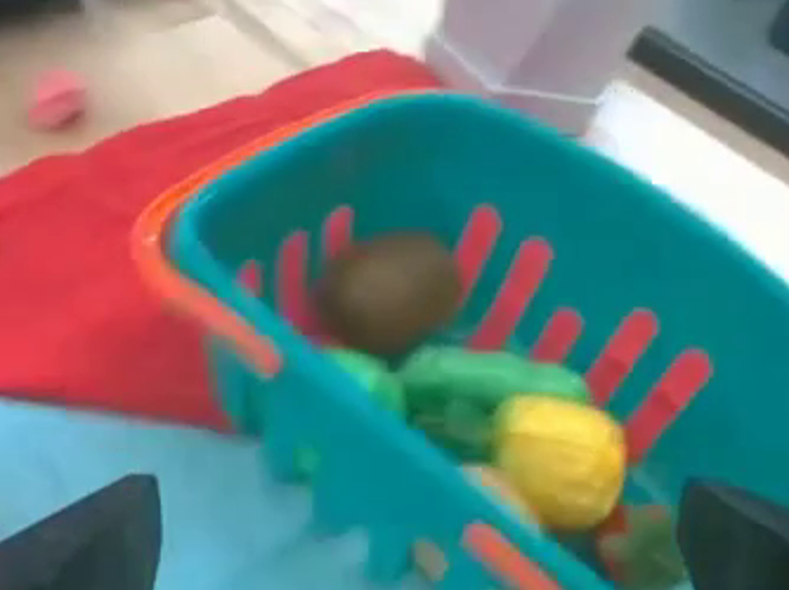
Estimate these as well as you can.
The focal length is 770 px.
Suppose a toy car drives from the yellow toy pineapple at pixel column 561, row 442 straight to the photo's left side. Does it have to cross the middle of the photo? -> Yes
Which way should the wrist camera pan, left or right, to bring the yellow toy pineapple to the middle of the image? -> Right
